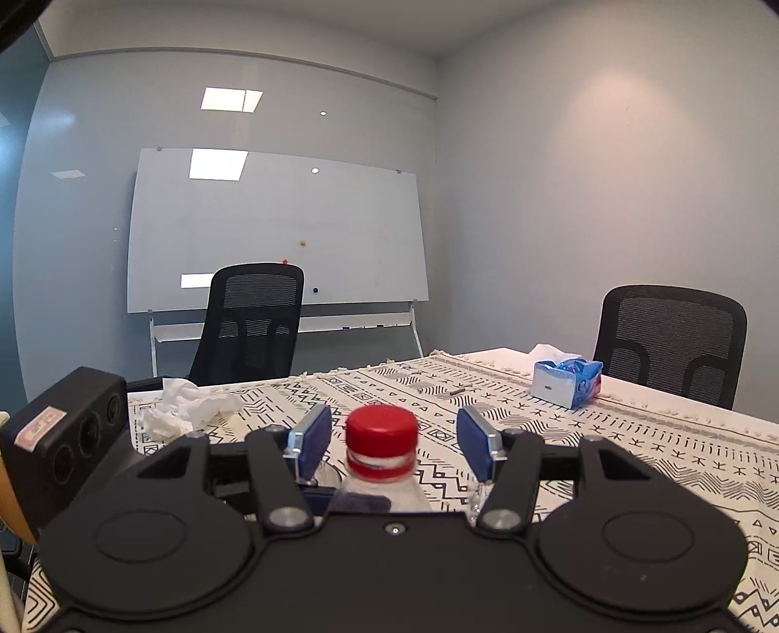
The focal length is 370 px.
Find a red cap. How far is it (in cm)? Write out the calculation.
Location: (377, 429)
Edge pixels: (346, 430), (417, 430)
Size in pixels = 417 - 346 = 71 px
Physical size ≈ 3.0 cm
Distance = focal length × physical size / size in pixels = 370 × 3.0 / 71 = 15.6 cm
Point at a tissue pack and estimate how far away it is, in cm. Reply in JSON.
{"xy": [569, 383], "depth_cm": 63.7}
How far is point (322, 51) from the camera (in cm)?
199.4
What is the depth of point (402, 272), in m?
2.361
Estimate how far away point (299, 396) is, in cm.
68.1
